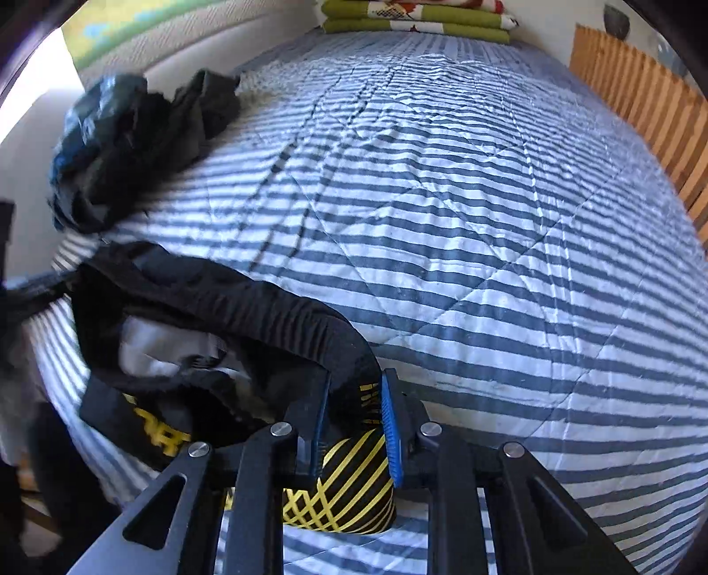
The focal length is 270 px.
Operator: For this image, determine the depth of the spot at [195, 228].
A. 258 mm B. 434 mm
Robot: A.
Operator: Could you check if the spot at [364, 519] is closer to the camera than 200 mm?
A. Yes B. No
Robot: A.
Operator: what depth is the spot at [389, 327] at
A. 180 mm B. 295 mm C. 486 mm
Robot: A.
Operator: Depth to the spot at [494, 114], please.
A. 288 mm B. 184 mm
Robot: A.
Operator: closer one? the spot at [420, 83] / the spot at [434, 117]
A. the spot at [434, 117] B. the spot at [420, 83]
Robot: A.
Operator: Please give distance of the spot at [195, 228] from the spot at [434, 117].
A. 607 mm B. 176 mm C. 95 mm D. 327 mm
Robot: D.
